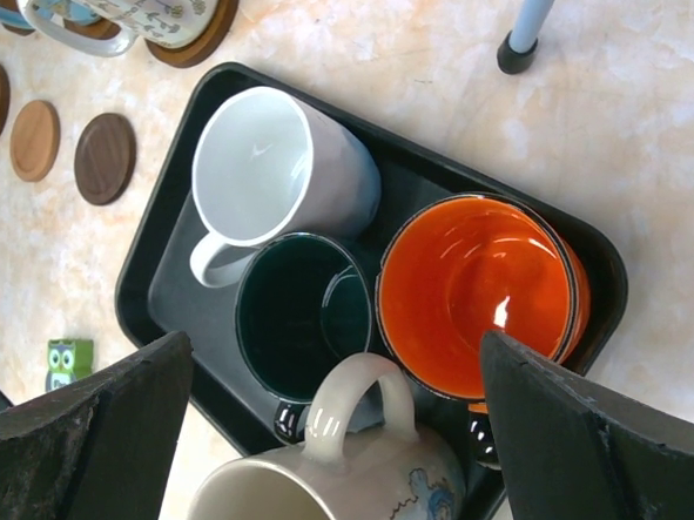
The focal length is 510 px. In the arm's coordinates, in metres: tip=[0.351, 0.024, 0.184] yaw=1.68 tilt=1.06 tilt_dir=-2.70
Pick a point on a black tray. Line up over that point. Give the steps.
Black tray: pixel (168, 294)
Where the gripper would land: (486, 335)
Gap right in the picture ~ -0.272 m
Gap up in the picture ~ 0.031 m
Picture right, in the arm's axes = (cos(yaw), sin(yaw)) = (cos(1.68), sin(1.68)) = (-0.109, 0.994)
Picture up, in the arm's axes = (-sin(yaw), cos(yaw)) = (-0.994, -0.109)
Move = gap right * picture right + gap up * picture up = -0.272 * (-0.109, 0.994) + 0.031 * (-0.994, -0.109) = (-0.001, -0.274) m
Target = tip + move = (0.351, 0.024) + (-0.001, -0.274) = (0.350, -0.250) m
Distance to move = sqrt((-0.001)**2 + (-0.274)**2) = 0.274 m
Lined up to begin with (within 0.02 m)? 0.274 >= 0.02, so no
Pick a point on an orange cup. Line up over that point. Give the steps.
Orange cup: pixel (473, 294)
Where the gripper would land: (486, 335)
Gap right in the picture ~ -0.003 m
Gap up in the picture ~ 0.024 m
Picture right, in the arm's axes = (cos(yaw), sin(yaw)) = (cos(1.68), sin(1.68)) = (-0.109, 0.994)
Picture up, in the arm's axes = (-sin(yaw), cos(yaw)) = (-0.994, -0.109)
Move = gap right * picture right + gap up * picture up = -0.003 * (-0.109, 0.994) + 0.024 * (-0.994, -0.109) = (-0.024, -0.006) m
Target = tip + move = (0.351, 0.024) + (-0.024, -0.006) = (0.327, 0.018) m
Distance to move = sqrt((-0.024)**2 + (-0.006)**2) = 0.025 m
Lined up to begin with (within 0.02 m)? 0.025 >= 0.02, so no
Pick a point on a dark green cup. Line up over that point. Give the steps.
Dark green cup: pixel (303, 311)
Where the gripper would land: (486, 335)
Gap right in the picture ~ -0.101 m
Gap up in the picture ~ 0.013 m
Picture right, in the arm's axes = (cos(yaw), sin(yaw)) = (cos(1.68), sin(1.68)) = (-0.109, 0.994)
Picture up, in the arm's axes = (-sin(yaw), cos(yaw)) = (-0.994, -0.109)
Move = gap right * picture right + gap up * picture up = -0.101 * (-0.109, 0.994) + 0.013 * (-0.994, -0.109) = (-0.002, -0.102) m
Target = tip + move = (0.351, 0.024) + (-0.002, -0.102) = (0.349, -0.078) m
Distance to move = sqrt((-0.002)**2 + (-0.102)**2) = 0.102 m
Lined up to begin with (within 0.02 m)? 0.102 >= 0.02, so no
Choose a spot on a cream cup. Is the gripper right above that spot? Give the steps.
Cream cup: pixel (321, 494)
Where the gripper would land: (486, 335)
Gap right in the picture ~ -0.026 m
Gap up in the picture ~ -0.057 m
Picture right, in the arm's axes = (cos(yaw), sin(yaw)) = (cos(1.68), sin(1.68)) = (-0.109, 0.994)
Picture up, in the arm's axes = (-sin(yaw), cos(yaw)) = (-0.994, -0.109)
Move = gap right * picture right + gap up * picture up = -0.026 * (-0.109, 0.994) + (-0.057) * (-0.994, -0.109) = (0.059, -0.020) m
Target = tip + move = (0.351, 0.024) + (0.059, -0.020) = (0.410, 0.004) m
Distance to move = sqrt(0.059**2 + (-0.020)**2) = 0.062 m
Lined up (within 0.02 m)? 0.062 >= 0.02, so no
